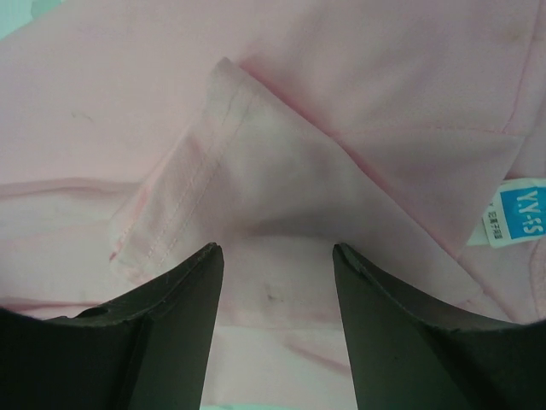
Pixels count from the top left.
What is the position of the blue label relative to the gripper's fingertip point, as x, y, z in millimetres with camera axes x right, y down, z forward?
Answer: (91, -20, -28)
